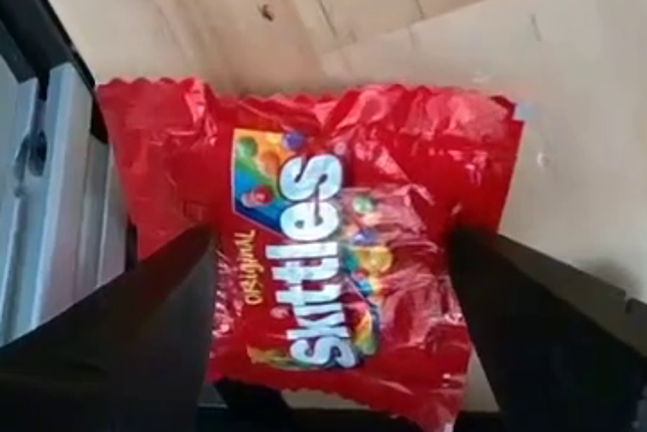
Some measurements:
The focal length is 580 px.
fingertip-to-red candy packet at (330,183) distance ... 1.6 centimeters.
